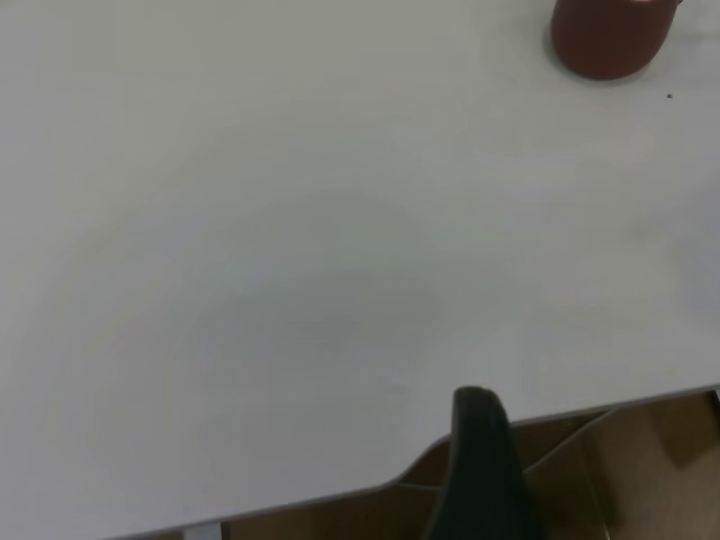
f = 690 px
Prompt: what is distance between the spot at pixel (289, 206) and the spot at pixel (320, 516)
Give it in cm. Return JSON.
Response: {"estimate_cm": 88.4}

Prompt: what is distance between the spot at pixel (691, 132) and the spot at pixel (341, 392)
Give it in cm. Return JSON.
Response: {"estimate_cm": 35.5}

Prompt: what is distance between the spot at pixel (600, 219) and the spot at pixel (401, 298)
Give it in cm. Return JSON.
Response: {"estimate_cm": 16.7}

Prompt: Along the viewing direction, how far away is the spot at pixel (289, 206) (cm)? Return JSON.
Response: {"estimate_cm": 53.3}

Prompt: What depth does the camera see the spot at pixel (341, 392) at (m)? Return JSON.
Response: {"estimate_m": 0.468}

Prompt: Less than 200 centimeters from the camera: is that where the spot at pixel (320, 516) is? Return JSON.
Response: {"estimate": true}

